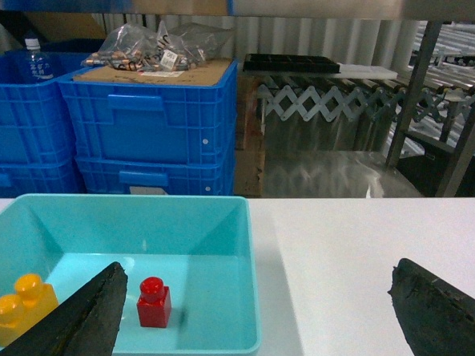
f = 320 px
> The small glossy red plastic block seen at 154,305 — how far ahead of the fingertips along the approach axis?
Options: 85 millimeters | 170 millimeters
170 millimeters
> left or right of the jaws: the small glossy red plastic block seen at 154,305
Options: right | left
left
